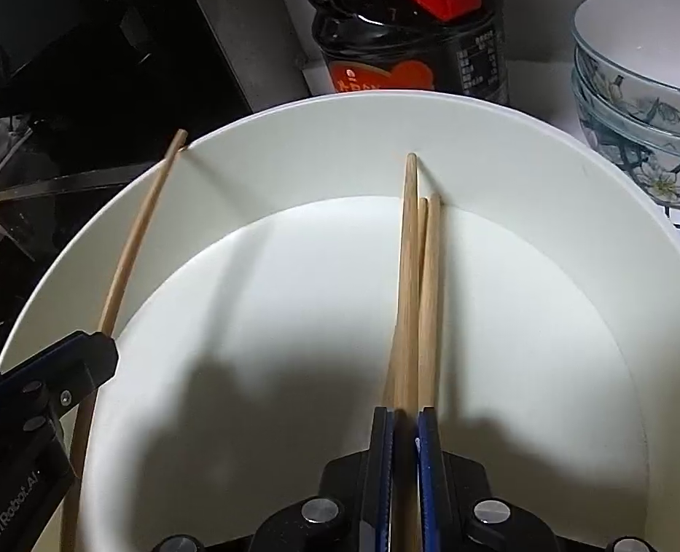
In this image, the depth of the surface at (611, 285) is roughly 13.7 cm.
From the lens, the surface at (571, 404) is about 13.6 cm away.
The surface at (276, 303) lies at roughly 20.7 cm from the camera.
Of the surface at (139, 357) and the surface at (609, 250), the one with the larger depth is the surface at (139, 357).
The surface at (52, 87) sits 34.7 cm from the camera.
